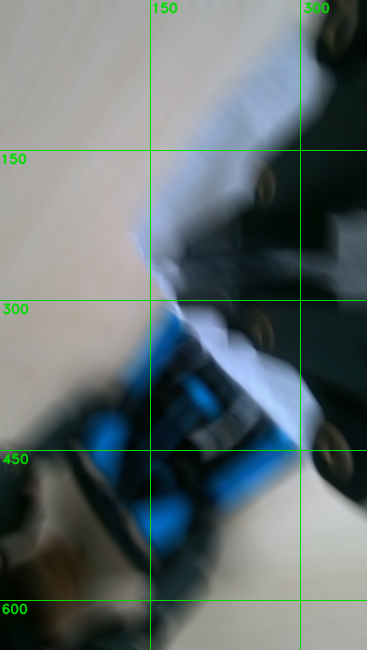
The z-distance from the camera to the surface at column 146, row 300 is 165 mm.
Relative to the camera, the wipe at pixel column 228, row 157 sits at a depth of 100 mm.
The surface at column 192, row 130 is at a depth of 137 mm.
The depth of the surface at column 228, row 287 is 72 mm.
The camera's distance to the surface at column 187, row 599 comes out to 141 mm.
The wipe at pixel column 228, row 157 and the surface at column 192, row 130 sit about 48 mm from each other.
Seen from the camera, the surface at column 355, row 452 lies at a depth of 51 mm.
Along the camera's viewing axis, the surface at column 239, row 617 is 164 mm out.
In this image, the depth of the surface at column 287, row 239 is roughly 71 mm.
